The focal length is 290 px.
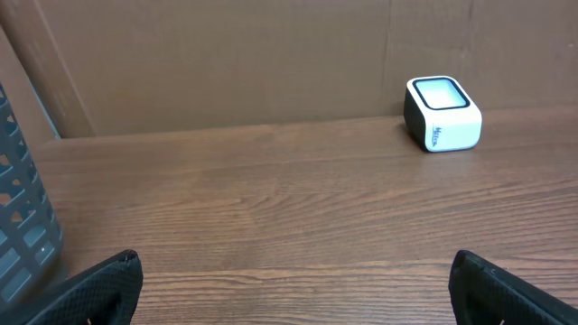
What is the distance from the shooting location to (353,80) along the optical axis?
59.1cm

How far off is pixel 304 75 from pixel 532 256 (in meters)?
0.458

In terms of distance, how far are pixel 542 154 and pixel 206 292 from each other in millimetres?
509

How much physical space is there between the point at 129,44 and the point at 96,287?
2.088 ft

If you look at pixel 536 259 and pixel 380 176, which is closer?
pixel 536 259

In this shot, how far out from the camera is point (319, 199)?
390 millimetres

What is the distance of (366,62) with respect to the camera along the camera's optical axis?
0.572 meters

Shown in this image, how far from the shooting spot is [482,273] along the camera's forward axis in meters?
0.076

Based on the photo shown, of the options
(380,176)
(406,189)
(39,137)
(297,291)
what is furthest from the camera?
(39,137)

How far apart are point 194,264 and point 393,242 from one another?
0.214 metres

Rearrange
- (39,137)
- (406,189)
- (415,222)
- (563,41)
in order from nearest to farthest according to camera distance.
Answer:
(415,222)
(406,189)
(563,41)
(39,137)

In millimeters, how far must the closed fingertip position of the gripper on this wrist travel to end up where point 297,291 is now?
198

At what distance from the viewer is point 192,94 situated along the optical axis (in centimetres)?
62.6

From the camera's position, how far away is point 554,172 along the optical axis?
400 mm

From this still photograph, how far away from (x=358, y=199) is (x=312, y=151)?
14.8cm

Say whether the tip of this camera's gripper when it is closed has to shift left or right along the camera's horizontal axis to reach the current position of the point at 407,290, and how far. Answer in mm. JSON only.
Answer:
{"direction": "right", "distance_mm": 109}

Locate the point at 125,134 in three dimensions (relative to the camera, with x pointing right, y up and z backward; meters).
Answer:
(-0.385, 0.070, -0.686)

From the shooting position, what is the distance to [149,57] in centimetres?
59.3

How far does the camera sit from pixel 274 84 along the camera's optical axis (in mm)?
605

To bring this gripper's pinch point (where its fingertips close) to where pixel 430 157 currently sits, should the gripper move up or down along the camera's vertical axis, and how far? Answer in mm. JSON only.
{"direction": "up", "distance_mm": 43}

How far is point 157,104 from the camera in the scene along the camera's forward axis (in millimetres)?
643

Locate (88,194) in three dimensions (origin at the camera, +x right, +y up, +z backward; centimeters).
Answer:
(-30.9, -4.8, -44.7)

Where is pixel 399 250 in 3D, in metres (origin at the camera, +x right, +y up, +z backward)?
(0.115, -0.091, -0.306)

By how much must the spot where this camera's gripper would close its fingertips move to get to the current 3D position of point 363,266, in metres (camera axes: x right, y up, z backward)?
(0.075, -0.069, -0.197)

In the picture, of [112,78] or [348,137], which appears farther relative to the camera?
[112,78]

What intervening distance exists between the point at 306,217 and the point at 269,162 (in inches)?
5.86

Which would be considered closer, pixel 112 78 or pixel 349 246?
pixel 349 246
